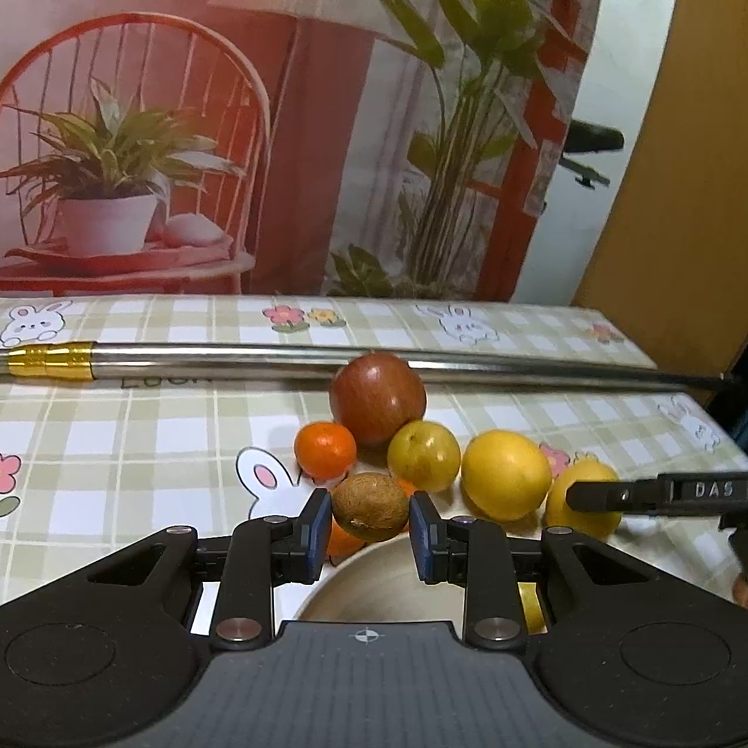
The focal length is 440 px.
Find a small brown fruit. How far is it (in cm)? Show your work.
Location: (370, 504)
Edges: (369, 472), (369, 541)
Size in the image = 541 − 472 = 69 px
Actual size ≈ 2.4 cm
Depth = focal length × actual size ÷ size in the image = 440 × 2.4 ÷ 69 = 15.3 cm
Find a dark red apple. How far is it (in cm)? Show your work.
Location: (376, 393)
Edges: (337, 422), (413, 371)
Size in the image = √((413 − 337)² + (422 − 371)²) = 92 px
Actual size ≈ 6.0 cm
Depth = focal length × actual size ÷ size in the image = 440 × 6.0 ÷ 92 = 28.7 cm
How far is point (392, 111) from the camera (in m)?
0.517
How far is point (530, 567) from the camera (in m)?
0.094
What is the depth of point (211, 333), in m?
0.370
